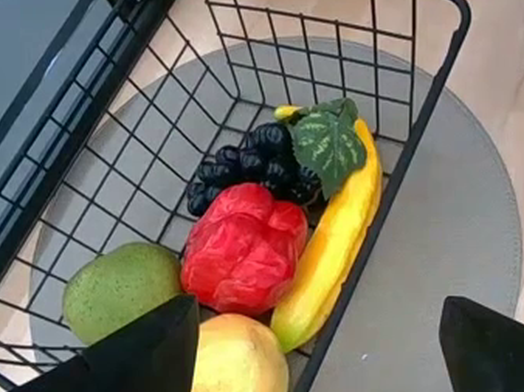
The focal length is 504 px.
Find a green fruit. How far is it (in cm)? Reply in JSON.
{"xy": [121, 290], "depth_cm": 31.1}
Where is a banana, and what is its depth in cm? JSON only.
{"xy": [332, 250], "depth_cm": 31.6}
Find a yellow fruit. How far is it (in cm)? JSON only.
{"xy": [236, 377], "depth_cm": 26.3}
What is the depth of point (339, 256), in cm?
31.4
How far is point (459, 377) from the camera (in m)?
0.10
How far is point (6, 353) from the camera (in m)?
0.40
